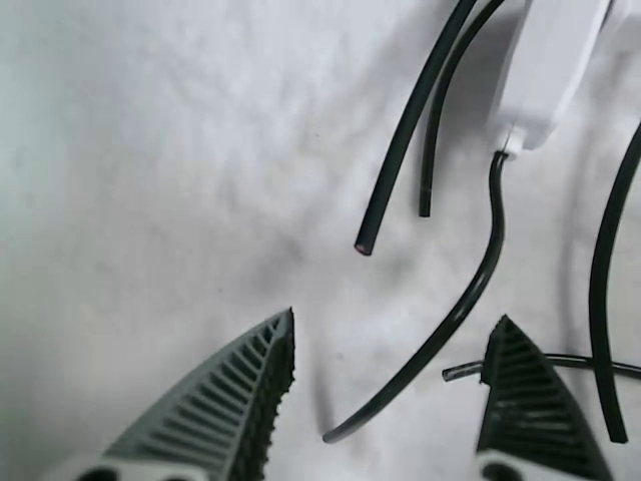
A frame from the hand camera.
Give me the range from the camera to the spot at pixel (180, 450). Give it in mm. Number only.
79

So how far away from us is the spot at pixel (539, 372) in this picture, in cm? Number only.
9.3

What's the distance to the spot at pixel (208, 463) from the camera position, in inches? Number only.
3.1

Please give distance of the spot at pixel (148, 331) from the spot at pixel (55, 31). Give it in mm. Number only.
114

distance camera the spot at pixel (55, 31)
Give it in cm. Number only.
16.4

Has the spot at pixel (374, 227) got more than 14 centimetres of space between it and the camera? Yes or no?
no

